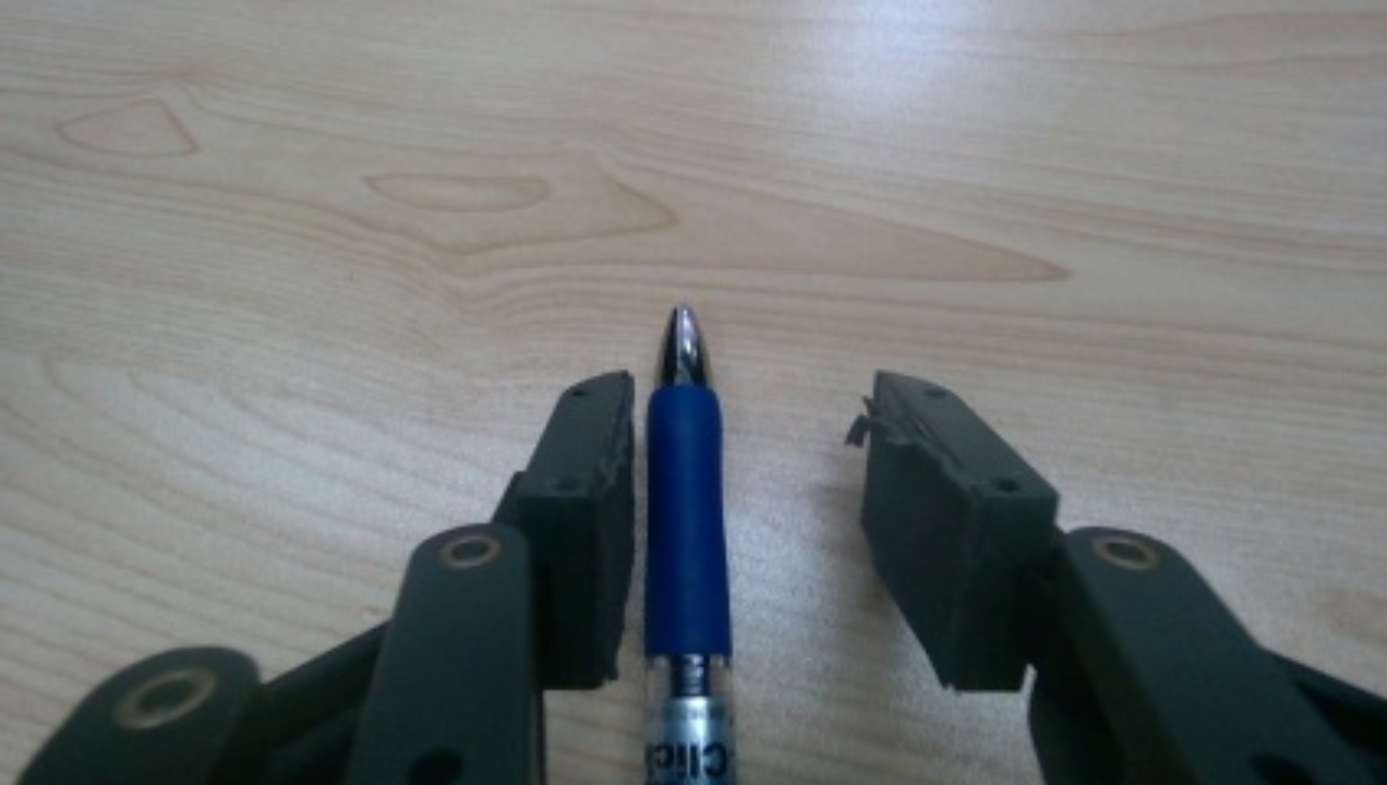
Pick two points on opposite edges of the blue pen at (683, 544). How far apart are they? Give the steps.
True size ≈ 1.1 cm
Opposite edges: (649, 544), (724, 544)
Size in pixels = 724 − 649 = 75 px
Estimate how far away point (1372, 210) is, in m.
0.135
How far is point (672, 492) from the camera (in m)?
0.103
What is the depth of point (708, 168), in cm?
14.0
